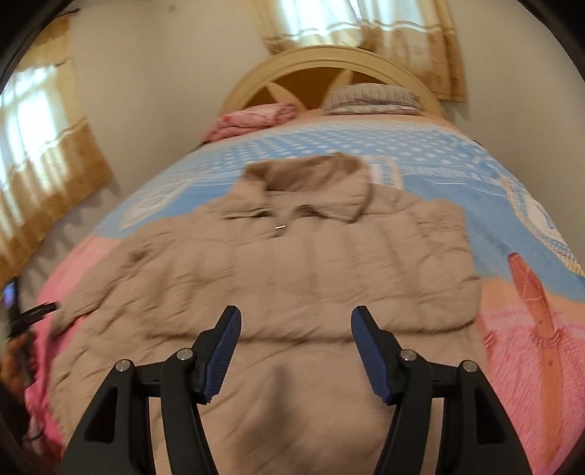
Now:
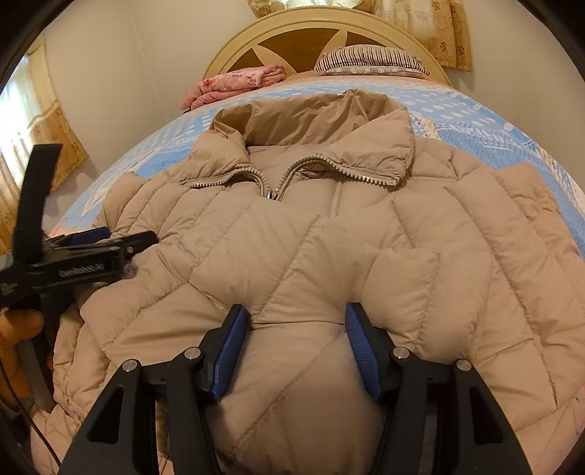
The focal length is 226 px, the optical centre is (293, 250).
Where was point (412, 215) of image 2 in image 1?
[351, 236]
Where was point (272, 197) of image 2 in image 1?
[280, 229]
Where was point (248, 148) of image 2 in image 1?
[268, 192]
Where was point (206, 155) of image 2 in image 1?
[241, 197]
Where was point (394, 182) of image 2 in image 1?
[349, 218]
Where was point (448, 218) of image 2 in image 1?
[370, 237]
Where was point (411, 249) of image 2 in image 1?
[345, 251]
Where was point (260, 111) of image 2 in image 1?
[275, 167]
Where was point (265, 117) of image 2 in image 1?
[279, 172]
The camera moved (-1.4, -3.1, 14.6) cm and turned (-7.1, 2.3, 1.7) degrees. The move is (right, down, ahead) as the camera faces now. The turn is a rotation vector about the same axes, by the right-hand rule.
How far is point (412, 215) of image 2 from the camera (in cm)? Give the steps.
Match in image 1: (351, 236)
Lens distortion: too large to triangulate
Estimated depth ≈ 12.3 cm
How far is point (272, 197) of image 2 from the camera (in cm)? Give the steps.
Match in image 1: (280, 229)
Lens distortion: small
Without the rotation = (280, 229) rotated by (7.1, -2.3, -1.7) degrees = (269, 201)
Shift in y = 201 - 197 = 4 px, too small to triangulate
Estimated depth ≈ 18.6 cm
